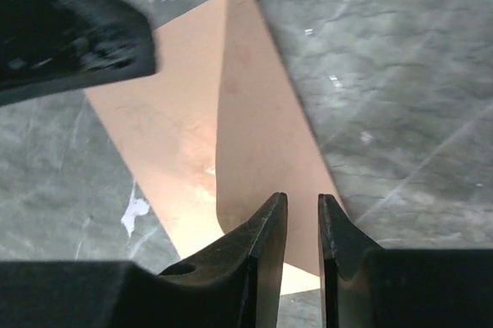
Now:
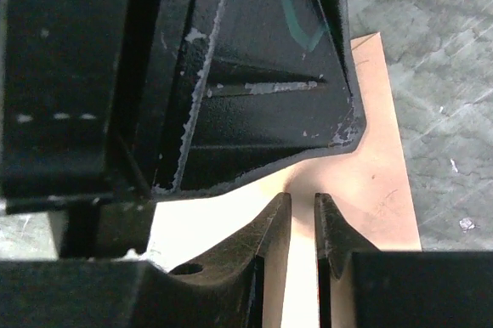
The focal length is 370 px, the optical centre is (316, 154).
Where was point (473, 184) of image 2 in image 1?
[359, 97]
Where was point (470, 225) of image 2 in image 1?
[370, 138]
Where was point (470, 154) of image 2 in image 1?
[346, 68]
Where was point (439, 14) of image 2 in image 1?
out of view
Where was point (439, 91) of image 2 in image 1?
[302, 16]
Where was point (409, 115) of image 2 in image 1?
[284, 42]
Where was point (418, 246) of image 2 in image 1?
[330, 164]
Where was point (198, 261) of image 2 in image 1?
on the gripper
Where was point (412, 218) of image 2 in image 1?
[316, 137]
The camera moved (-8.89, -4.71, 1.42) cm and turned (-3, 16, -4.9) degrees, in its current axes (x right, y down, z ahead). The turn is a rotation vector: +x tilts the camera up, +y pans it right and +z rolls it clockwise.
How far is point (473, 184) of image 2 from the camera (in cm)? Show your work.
Match in image 1: (359, 97)
Lens distortion: small
With the camera's turn undone = (359, 97) rotated by (3, -16, 4.9) degrees = (261, 76)
Shift in x = 261 - 473 = -212 px
Pixels from centre = 261 - 316 = -55 px
Depth = (focal length × move right - pixels from centre × move ahead) / shift = (370 × (-8.89) - (-55) × 1.42) / (-212) = (-3289.3 - (-78.1)) / (-212) = -3211.2 / (-212) = 15.1 cm
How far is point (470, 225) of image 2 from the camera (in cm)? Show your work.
Match in image 1: (370, 138)
Lens distortion: small
With the camera's turn undone = (370, 138) rotated by (3, -16, 4.9) degrees = (268, 119)
Shift in x = 268 - 470 = -202 px
Pixels from centre = 268 - 316 = -48 px
Depth = (focal length × move right - pixels from centre × move ahead) / shift = (370 × (-8.89) - (-48) × 1.42) / (-202) = (-3289.3 - (-68.16)) / (-202) = -3221.14 / (-202) = 15.9 cm
